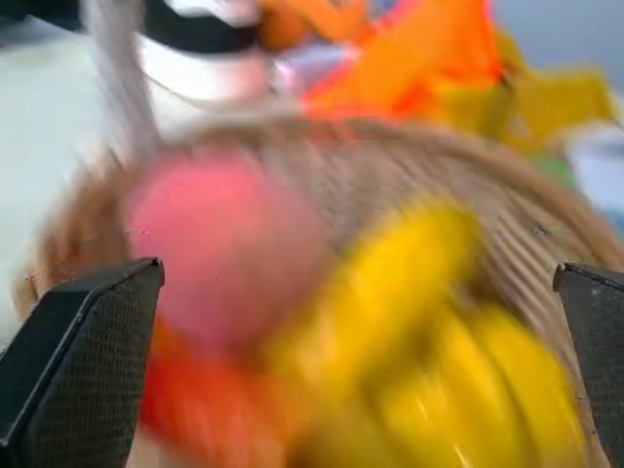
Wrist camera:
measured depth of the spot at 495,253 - 240 mm
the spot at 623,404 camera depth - 82 mm
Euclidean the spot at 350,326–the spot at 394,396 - 26 mm
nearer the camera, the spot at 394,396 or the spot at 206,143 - the spot at 394,396
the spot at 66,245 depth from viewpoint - 189 mm
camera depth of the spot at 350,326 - 190 mm
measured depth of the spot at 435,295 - 202 mm
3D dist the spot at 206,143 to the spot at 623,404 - 195 mm
